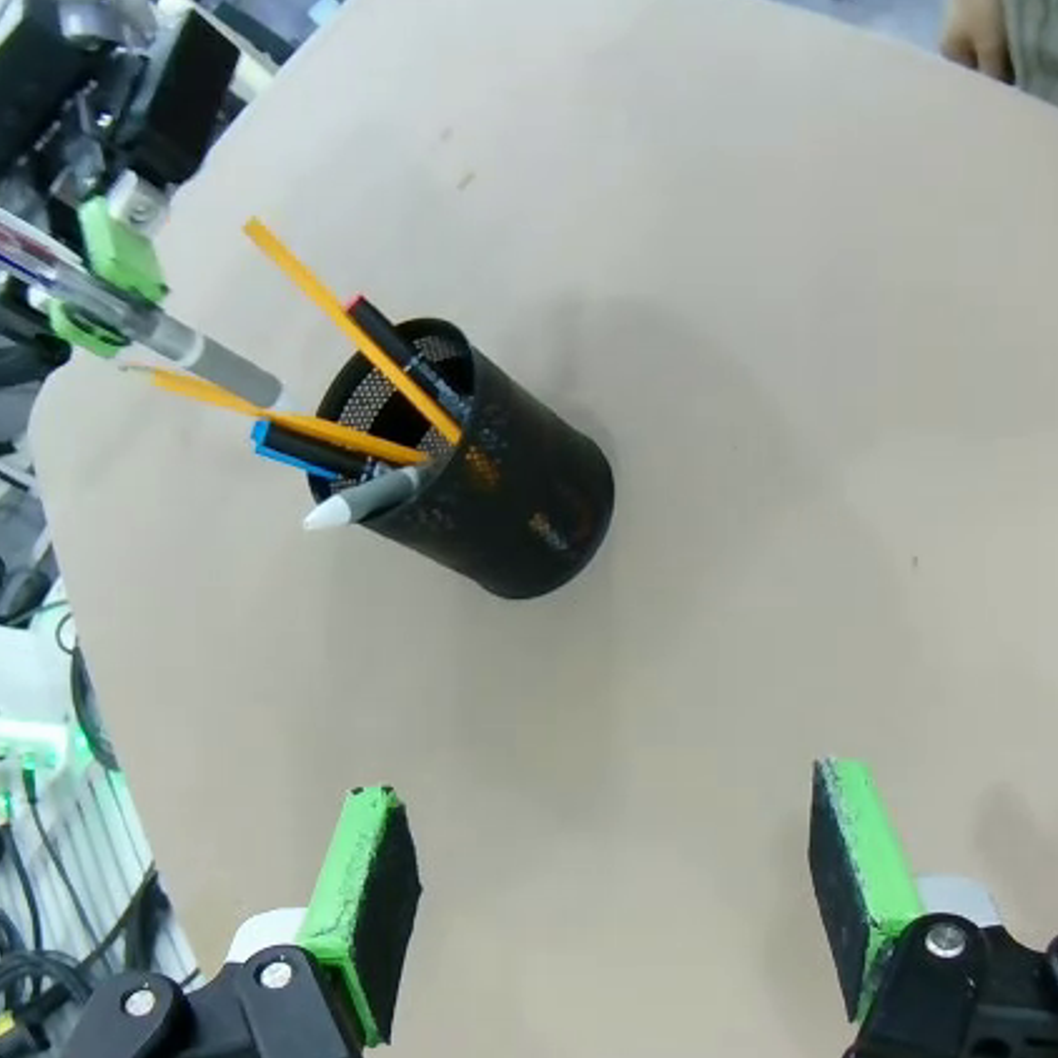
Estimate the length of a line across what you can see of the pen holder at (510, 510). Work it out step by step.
Physical size ≈ 12.5 cm
Edges: (341, 370), (580, 568)
Size in the image = √((580 - 341)² + (568 - 370)²) = 310 px
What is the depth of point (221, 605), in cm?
49.1
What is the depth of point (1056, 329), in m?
0.30
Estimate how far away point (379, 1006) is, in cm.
11.9
